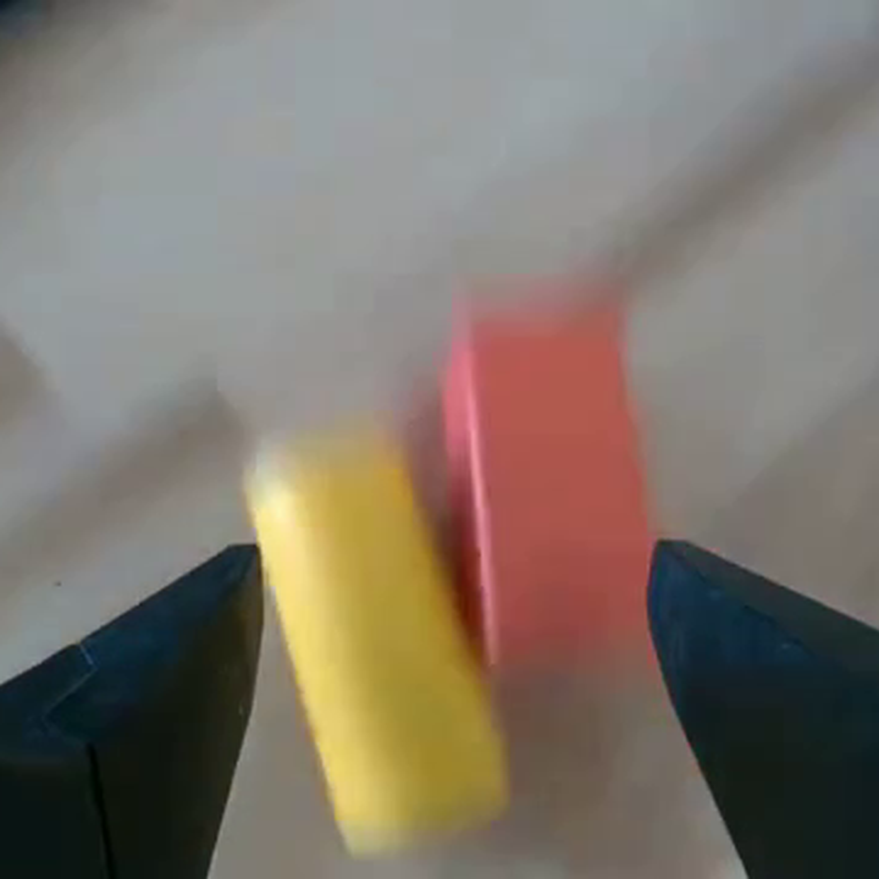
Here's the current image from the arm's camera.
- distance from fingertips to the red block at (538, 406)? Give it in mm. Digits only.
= 43
